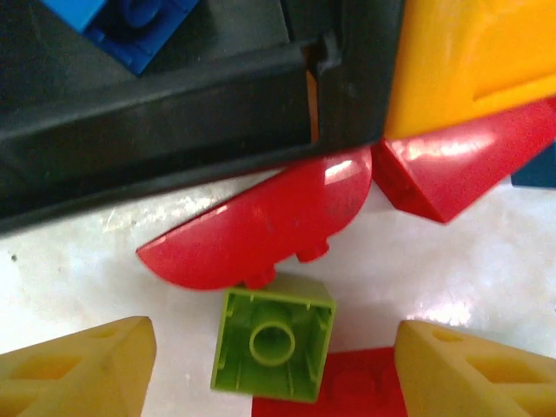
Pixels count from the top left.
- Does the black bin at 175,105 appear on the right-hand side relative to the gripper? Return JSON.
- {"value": false}
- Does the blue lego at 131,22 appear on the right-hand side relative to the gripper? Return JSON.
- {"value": false}
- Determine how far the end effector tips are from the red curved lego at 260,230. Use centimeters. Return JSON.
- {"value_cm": 3.1}
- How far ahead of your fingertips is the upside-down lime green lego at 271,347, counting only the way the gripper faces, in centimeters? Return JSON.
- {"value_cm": 0.6}
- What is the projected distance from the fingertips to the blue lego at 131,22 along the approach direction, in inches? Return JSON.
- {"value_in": 0.9}
